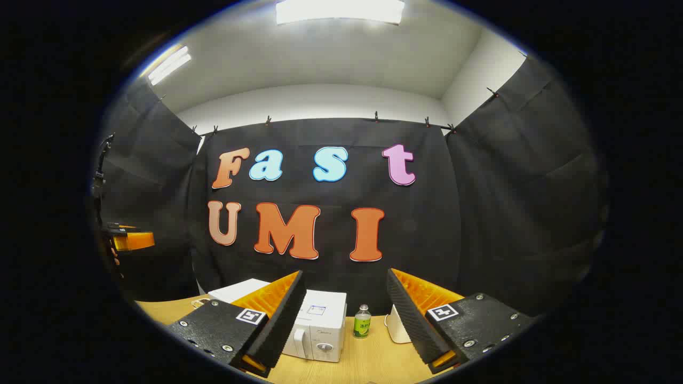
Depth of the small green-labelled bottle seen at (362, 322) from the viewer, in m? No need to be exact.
~0.44m
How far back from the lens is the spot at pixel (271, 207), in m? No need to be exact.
~0.84m
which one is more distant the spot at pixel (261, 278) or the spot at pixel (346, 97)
the spot at pixel (346, 97)
